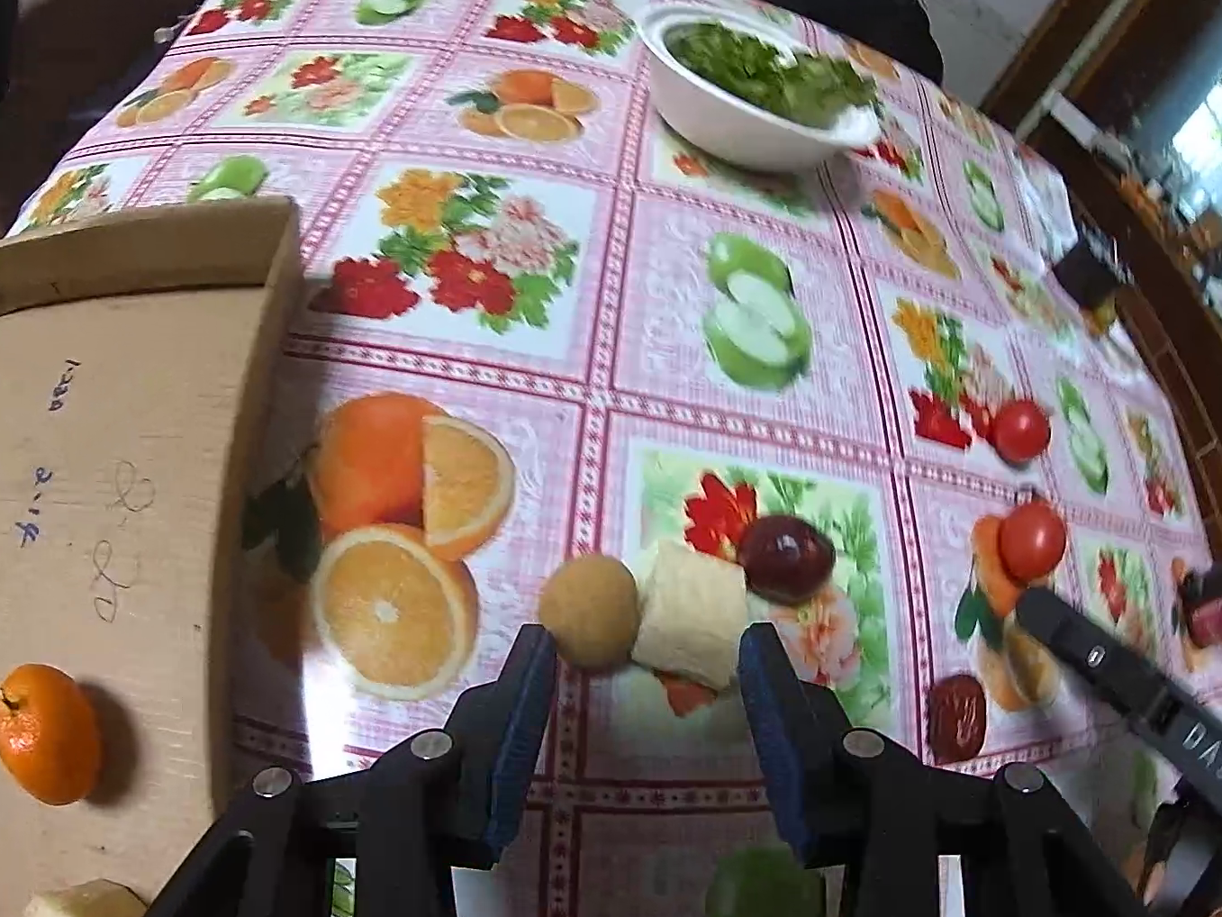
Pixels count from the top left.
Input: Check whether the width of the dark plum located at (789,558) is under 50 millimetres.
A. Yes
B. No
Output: A
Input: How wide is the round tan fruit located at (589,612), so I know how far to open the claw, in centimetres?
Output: 2.6 centimetres
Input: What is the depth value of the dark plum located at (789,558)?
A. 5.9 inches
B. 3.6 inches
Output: A
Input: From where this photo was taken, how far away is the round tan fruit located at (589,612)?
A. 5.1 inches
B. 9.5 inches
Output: A
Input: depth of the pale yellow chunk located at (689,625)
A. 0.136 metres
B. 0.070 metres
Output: A
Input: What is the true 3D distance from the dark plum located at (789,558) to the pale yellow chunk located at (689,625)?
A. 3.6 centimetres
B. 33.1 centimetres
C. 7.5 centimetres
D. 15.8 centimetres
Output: A
